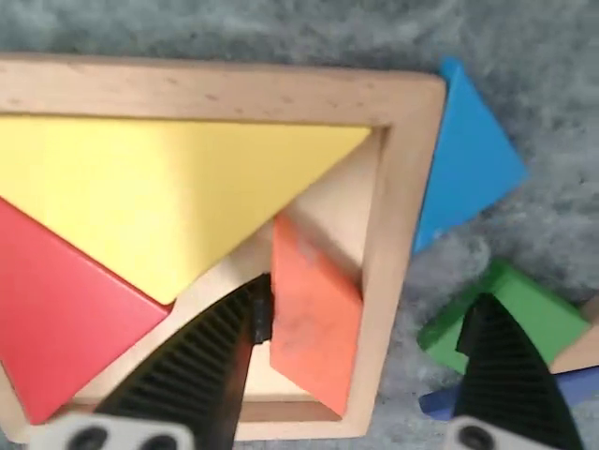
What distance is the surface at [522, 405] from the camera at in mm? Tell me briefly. Looks like 80 millimetres.
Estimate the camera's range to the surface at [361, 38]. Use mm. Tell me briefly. Depth: 87 millimetres.
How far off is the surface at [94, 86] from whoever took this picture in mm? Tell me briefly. Around 80 millimetres.
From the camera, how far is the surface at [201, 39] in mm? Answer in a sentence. It's about 85 millimetres away.
